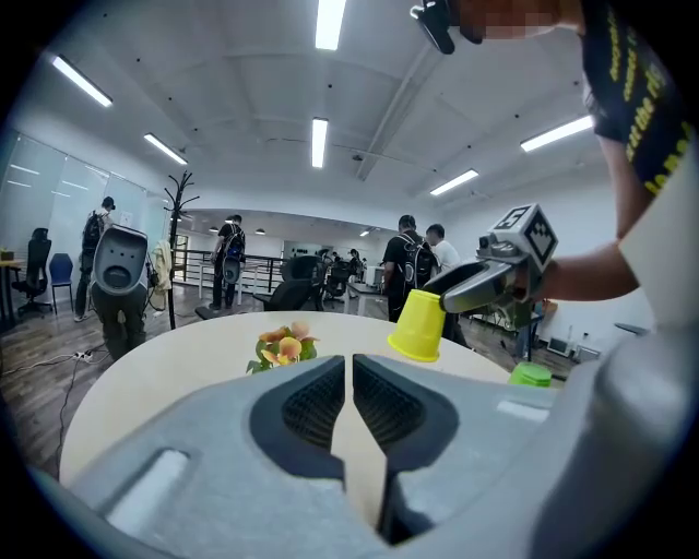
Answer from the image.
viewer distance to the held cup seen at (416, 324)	0.17 metres
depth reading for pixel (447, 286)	0.24 metres
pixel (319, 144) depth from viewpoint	2.13 metres
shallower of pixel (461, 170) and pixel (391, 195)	pixel (461, 170)
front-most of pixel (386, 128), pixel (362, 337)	pixel (362, 337)
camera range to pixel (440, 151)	2.62 metres
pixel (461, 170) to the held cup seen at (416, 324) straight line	4.33 metres
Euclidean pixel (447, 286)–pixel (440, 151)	3.88 metres
